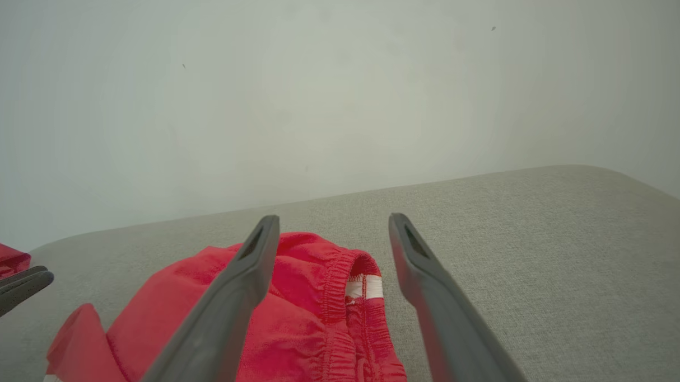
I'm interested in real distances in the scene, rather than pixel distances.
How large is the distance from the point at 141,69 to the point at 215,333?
0.662 metres

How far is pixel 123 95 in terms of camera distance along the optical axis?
0.572 metres

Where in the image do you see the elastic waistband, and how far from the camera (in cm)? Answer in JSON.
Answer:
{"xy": [344, 272], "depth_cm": 20.0}

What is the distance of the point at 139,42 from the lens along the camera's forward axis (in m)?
0.532

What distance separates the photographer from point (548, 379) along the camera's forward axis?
5.83 inches

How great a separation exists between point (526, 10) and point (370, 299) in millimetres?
558

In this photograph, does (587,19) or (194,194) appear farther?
(194,194)

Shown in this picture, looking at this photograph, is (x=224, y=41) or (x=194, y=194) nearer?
(x=224, y=41)

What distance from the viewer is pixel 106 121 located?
0.595 m

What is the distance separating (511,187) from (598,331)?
23.6 centimetres

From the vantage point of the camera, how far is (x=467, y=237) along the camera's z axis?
0.276 m

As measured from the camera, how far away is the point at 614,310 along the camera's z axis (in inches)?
7.02

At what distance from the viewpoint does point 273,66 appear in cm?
53.3

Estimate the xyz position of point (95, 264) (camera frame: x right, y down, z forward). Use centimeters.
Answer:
(-33.5, 10.1, 36.3)

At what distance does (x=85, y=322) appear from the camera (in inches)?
7.71

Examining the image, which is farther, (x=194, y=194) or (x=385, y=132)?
(x=194, y=194)

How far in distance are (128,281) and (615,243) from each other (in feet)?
1.662

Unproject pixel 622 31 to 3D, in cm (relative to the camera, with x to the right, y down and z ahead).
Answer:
(49.9, -28.4, 47.0)
